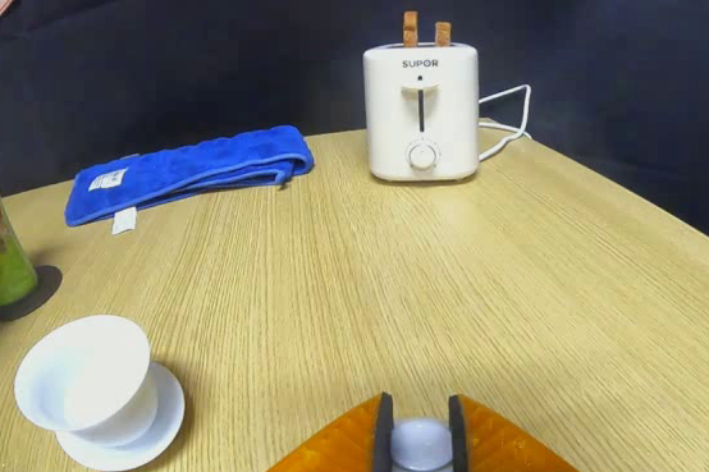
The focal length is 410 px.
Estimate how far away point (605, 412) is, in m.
0.178
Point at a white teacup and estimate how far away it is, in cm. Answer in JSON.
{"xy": [85, 394], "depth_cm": 13.2}
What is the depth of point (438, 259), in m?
0.336
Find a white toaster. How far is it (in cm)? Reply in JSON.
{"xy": [420, 77], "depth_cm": 42.4}
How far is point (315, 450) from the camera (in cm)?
10.3
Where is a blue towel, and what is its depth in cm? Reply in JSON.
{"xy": [255, 157], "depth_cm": 51.7}
